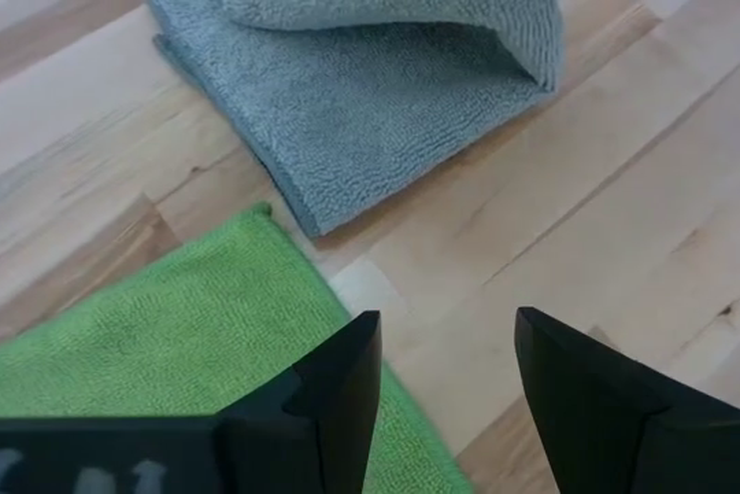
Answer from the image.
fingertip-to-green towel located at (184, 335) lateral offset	left: 10 cm
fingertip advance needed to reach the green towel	6 cm
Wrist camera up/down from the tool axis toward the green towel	down
